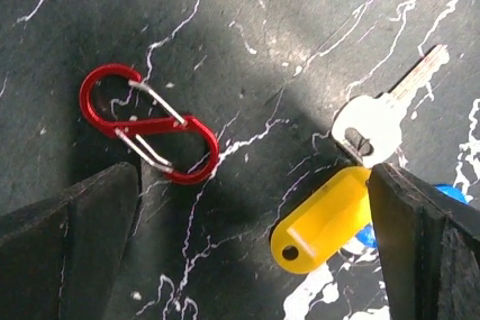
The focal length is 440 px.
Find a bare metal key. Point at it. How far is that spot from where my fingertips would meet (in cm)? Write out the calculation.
Where the fingertips would meet: pixel (252, 170), depth ~ 14.9 cm
Bare metal key: pixel (371, 117), depth ~ 16.2 cm
Ahead = object depth - fingertip depth = 16.2 - 14.9 = 1.3 cm
Right of the fingertips ~ 4.3 cm
Down from the fingertips ~ -1.8 cm
Straight-line distance = sqrt(ahead**2 + right**2 + down**2) = sqrt(1.3**2 + 4.3**2 + (-1.8)**2) = 4.8 cm
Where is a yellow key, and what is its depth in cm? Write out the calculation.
Pixel: (328, 218)
Opposite edges: (308, 199), (346, 242)
Span in pixels = sqrt((346 - 308)**2 + (242 - 199)**2) = 57 px
True span ~ 2.1 cm
Depth = focal length * true span / span in pixels = 440 * 2.1 / 57 = 16.2 cm
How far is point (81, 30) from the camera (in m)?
0.142
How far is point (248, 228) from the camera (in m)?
0.163
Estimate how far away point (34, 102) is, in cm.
14.4
